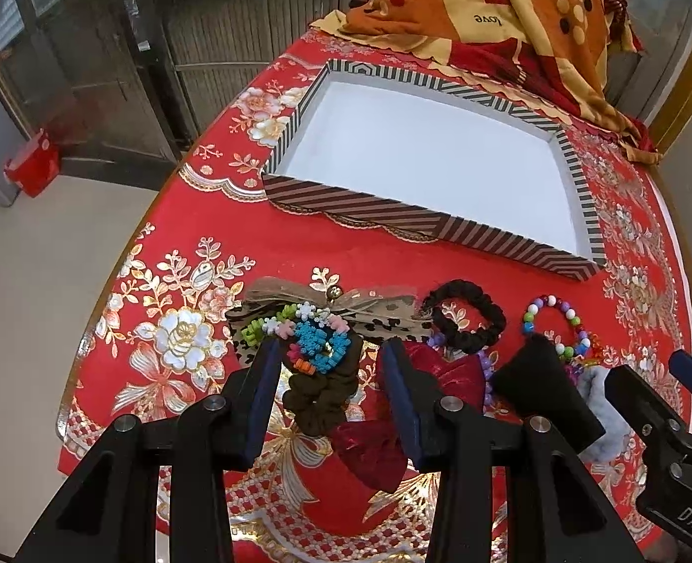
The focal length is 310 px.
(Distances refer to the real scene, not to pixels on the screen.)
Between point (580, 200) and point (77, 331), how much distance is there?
5.358 ft

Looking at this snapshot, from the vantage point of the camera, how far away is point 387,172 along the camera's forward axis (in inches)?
11.15

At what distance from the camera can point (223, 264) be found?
236mm

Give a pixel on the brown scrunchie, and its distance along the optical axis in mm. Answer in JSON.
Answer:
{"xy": [320, 404], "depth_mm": 180}

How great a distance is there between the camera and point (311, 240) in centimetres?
25.0

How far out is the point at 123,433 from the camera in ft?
0.192

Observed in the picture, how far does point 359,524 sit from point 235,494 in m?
0.088

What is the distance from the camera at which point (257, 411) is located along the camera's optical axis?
3.24 inches

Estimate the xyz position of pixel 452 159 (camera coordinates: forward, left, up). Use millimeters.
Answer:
(298, -116, 129)

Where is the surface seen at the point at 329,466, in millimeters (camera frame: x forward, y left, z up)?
(181, 10, -125)

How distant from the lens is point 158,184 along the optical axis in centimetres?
126.0

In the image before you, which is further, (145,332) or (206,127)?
(206,127)

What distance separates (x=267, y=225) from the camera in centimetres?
25.3

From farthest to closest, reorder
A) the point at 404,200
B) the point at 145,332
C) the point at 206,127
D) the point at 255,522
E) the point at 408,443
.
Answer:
the point at 206,127
the point at 404,200
the point at 145,332
the point at 255,522
the point at 408,443

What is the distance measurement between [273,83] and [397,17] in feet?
1.000

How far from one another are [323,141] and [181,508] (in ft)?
1.047

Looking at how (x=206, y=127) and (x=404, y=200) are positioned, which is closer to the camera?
(x=404, y=200)

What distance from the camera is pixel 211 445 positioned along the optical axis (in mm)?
63
